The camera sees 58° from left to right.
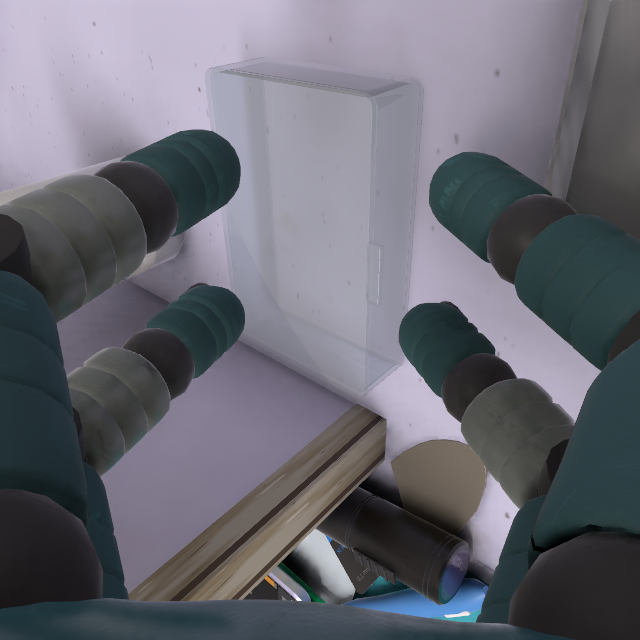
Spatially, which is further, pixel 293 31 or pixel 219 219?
pixel 219 219

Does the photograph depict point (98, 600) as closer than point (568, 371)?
Yes

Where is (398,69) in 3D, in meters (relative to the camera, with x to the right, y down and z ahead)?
(0.022, -0.070, 0.161)

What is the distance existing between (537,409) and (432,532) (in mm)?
132

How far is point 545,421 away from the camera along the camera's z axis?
0.346ft

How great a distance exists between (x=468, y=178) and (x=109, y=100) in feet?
0.71

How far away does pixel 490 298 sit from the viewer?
0.17m

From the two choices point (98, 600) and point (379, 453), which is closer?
point (98, 600)

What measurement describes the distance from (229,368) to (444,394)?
155mm

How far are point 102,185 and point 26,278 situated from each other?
0.067 feet

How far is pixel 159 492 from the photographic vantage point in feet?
0.67

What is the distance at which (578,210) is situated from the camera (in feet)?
0.47

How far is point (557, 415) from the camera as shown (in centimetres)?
10.8

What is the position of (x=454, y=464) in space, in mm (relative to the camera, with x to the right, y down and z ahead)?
(50, 54, 214)

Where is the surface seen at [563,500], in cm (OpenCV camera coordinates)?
(2.2, 1.7, 5.3)

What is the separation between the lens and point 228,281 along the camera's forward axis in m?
0.27

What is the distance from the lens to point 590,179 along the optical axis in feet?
0.45

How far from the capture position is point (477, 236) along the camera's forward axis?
0.332 ft

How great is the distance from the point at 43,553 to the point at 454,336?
0.10 metres

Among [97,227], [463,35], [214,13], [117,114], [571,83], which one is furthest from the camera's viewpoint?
[117,114]

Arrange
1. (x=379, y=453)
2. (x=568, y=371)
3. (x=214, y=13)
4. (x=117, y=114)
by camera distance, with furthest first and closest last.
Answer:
(x=117, y=114) → (x=379, y=453) → (x=214, y=13) → (x=568, y=371)

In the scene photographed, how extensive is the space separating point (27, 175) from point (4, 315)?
349 mm

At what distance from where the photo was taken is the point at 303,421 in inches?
9.14
